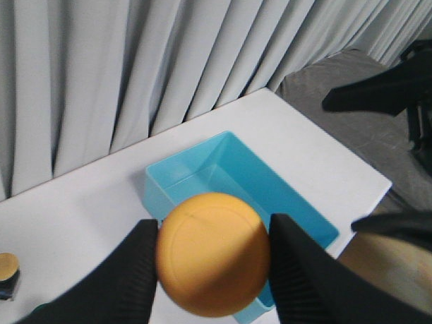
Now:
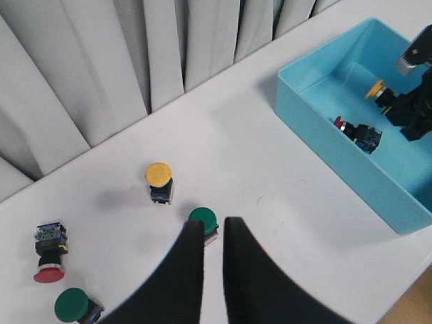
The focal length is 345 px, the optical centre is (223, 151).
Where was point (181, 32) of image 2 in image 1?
[54, 123]
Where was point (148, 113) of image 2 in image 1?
[7, 197]
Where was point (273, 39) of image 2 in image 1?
[149, 136]
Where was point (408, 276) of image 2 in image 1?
out of view
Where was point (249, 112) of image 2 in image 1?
[117, 202]
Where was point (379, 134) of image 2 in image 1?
hidden
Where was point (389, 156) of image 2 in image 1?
hidden
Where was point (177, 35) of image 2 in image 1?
[49, 126]
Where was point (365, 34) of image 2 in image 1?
[223, 143]
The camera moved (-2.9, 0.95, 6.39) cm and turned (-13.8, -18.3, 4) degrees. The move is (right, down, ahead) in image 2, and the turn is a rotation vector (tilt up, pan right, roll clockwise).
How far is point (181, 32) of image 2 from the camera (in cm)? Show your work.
Match in image 1: (54, 123)
Lens distortion: small
With the camera's turn undone = (54, 123) rotated by (13.8, 18.3, -4) degrees = (168, 50)
Shift in y = 50 - 32 = 18 px
Pixels from centre = 50 - 151 = -101 px
Depth = (focal length * move down - pixels from centre * move ahead) / shift = (345 * 0.95 - (-101) * 6.39) / 18 = (327.75 - (-645.39)) / 18 = 973.14 / 18 = 54.1 cm
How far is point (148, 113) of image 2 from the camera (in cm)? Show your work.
Match in image 1: (7, 197)
Lens distortion: small
With the camera's turn undone = (7, 197) rotated by (13.8, 18.3, -4) degrees = (140, 122)
Shift in y = 122 - 113 = 9 px, too small to triangulate
Depth ≈ 65.0 cm
